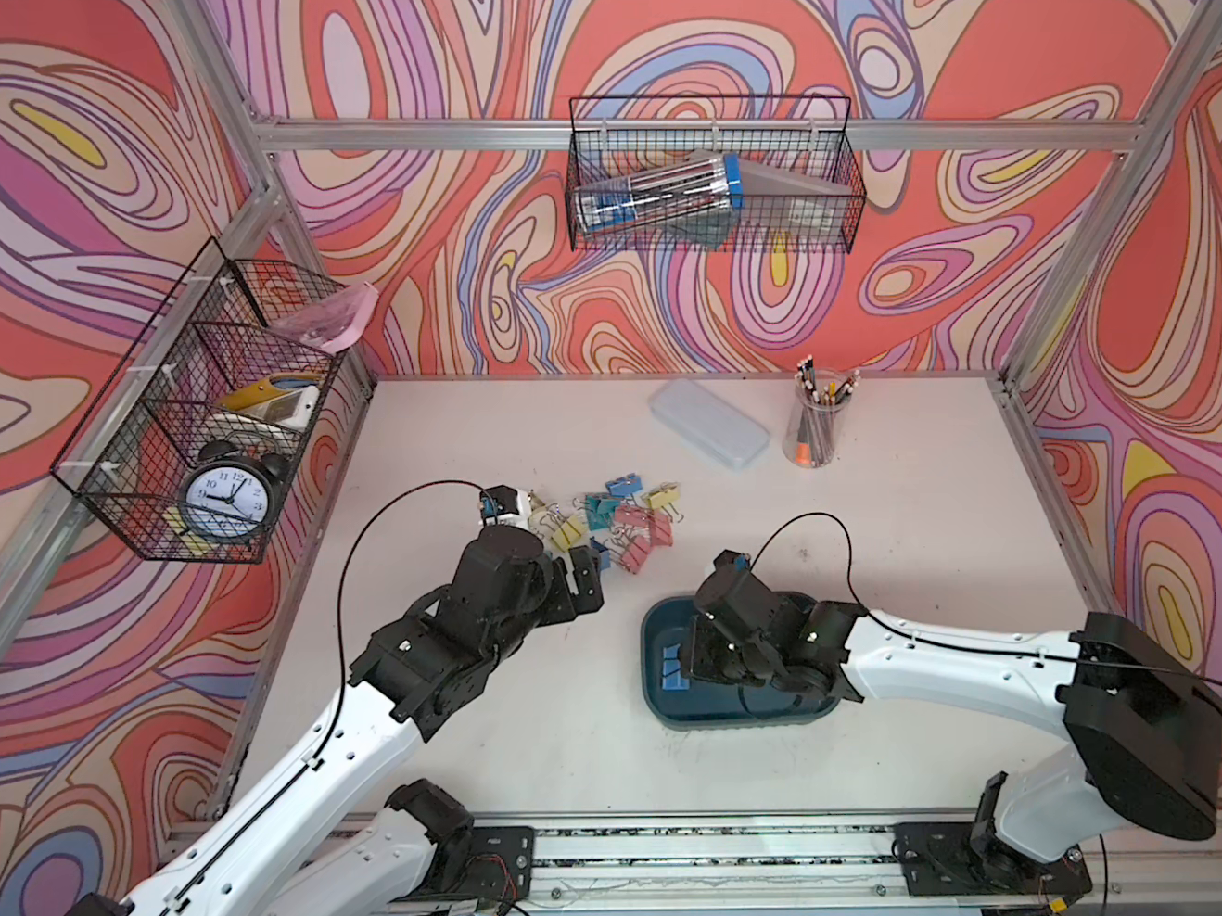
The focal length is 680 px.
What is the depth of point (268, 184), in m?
0.939
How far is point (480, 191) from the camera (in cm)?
99.8
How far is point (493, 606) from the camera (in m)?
0.560
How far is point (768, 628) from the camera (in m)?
0.641
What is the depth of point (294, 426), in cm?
72.7
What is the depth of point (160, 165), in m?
0.764
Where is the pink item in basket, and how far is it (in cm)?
(332, 324), 78.5 cm
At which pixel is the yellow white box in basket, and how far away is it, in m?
(291, 400), 0.755 m
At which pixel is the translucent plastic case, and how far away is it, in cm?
(714, 425), 113.8 cm
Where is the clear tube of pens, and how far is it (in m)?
(715, 184), 0.794 m
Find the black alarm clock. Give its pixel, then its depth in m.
(227, 498), 0.687 m
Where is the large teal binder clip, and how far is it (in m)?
(600, 511), 1.015 m
